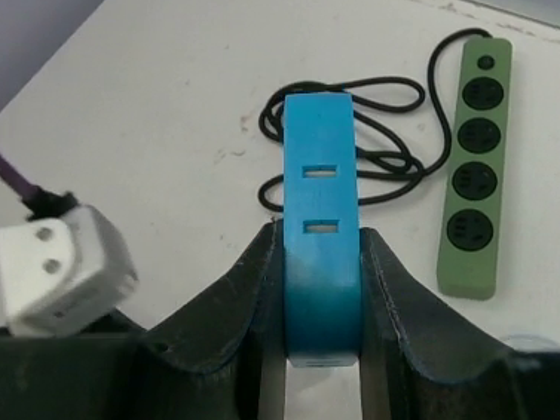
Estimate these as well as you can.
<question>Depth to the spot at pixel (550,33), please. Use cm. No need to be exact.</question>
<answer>55 cm</answer>
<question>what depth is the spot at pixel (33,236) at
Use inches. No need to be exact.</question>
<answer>10 in</answer>
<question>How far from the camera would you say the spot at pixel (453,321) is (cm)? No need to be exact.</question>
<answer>9 cm</answer>
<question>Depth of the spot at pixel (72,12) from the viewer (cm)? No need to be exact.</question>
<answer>78 cm</answer>
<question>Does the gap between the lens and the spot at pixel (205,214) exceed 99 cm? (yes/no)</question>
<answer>no</answer>
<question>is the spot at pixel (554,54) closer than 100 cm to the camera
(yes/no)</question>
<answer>yes</answer>
